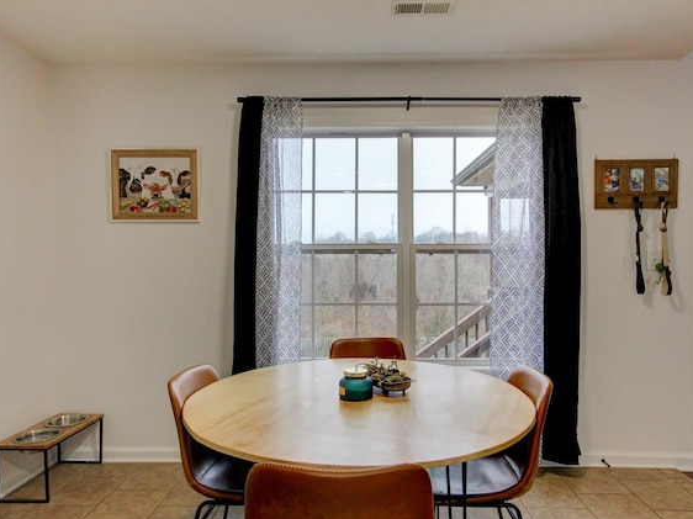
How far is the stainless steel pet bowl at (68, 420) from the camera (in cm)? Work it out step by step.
Opposite edges: (45, 421), (87, 418)
Actual size ≈ 27.1 cm
Apparent size = √((87 − 45)² + (421 − 418)²) = 42 px
Focal length ≈ 420 px
Distance from the camera = focal length × actual size ÷ apparent size = 420 × 27.1 ÷ 42 = 271.0 cm
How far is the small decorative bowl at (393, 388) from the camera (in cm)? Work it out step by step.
Opposite edges: (379, 387), (411, 384)
Actual size ≈ 12.6 cm
Apparent size = √((411 − 379)² + (387 − 384)²) = 32 px
Distance from the camera = focal length × actual size ÷ apparent size = 420 × 12.6 ÷ 32 = 165.4 cm
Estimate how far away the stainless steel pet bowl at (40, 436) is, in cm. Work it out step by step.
Opposite edges: (14, 440), (60, 431)
Actual size ≈ 27.9 cm
Apparent size = √((60 − 14)² + (440 − 431)²) = 47 px
Distance from the camera = focal length × actual size ÷ apparent size = 420 × 27.9 ÷ 47 = 249.3 cm
